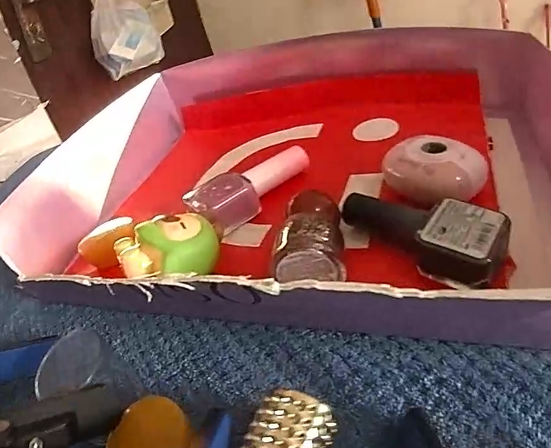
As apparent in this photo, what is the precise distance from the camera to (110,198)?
0.29 meters

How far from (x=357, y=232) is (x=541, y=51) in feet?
0.57

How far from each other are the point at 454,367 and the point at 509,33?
0.24 m

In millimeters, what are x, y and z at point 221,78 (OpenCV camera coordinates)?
(-49, -131, 331)

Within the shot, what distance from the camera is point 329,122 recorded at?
0.30 m

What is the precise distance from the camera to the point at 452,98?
0.26 m

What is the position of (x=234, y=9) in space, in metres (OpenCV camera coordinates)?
(-0.169, -0.829, 1.337)

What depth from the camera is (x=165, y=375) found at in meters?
0.15

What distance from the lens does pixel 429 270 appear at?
0.493 feet

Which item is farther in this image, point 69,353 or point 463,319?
point 69,353

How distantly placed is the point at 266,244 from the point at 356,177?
71 mm

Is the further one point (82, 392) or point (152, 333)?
point (152, 333)

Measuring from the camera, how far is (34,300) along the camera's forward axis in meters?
0.24

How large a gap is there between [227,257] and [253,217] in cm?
3.3

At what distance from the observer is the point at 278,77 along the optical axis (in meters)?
0.31

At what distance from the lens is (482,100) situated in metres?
0.26

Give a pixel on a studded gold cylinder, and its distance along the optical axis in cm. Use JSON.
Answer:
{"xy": [287, 442], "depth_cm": 9.5}

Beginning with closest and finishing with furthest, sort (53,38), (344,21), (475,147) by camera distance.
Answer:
(475,147), (53,38), (344,21)
